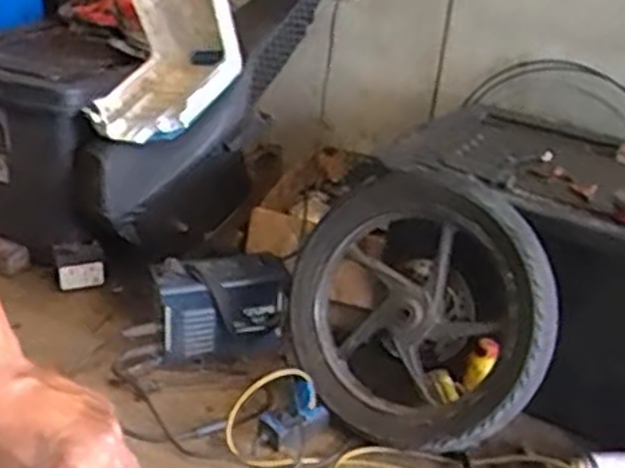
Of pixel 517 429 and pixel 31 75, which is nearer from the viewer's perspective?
pixel 517 429

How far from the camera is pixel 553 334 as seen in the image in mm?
1396

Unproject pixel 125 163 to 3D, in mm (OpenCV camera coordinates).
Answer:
(-428, -157, 1908)

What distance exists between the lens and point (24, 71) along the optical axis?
2013 millimetres

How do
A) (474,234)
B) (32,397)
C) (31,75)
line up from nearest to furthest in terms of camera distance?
(32,397) → (474,234) → (31,75)

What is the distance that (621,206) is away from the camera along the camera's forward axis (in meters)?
1.426

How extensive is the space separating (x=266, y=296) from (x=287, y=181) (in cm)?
37.4

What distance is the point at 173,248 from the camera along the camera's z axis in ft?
6.457

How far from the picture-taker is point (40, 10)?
2.475 meters

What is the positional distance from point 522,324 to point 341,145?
974 millimetres

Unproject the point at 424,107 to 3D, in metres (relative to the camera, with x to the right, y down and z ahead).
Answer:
(0.286, -0.319, 2.213)

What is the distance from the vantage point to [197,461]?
145.7 centimetres

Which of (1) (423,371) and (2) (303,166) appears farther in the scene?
(2) (303,166)

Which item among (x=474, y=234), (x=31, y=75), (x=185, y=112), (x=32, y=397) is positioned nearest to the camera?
(x=32, y=397)

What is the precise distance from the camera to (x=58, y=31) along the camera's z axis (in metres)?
2.353

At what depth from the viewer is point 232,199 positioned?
2.009 m

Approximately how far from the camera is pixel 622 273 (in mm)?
1406

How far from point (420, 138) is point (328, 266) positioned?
36.3cm

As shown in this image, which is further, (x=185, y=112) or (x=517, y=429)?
(x=185, y=112)

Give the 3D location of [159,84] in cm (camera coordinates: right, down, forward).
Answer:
(-35.5, -34.1, 196.2)

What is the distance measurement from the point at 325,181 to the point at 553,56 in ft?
2.142

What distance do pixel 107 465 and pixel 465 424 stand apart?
1.035m

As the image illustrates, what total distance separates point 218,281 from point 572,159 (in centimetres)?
74.7
